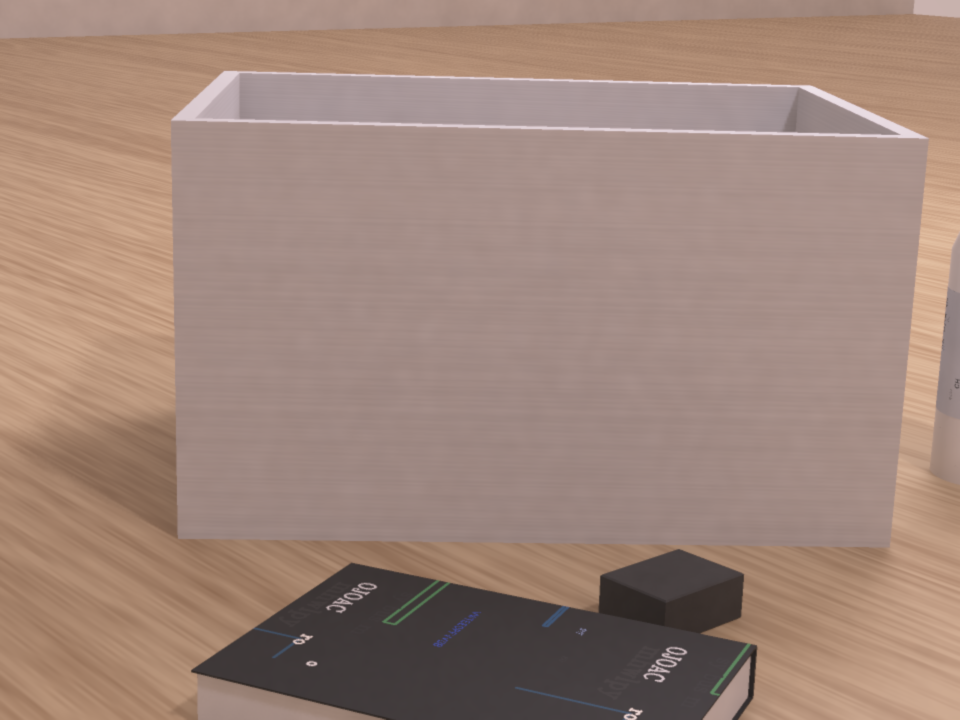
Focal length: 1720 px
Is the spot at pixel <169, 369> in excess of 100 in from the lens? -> no
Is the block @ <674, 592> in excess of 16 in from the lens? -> yes
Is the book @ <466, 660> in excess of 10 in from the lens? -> yes
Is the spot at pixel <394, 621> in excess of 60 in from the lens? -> no
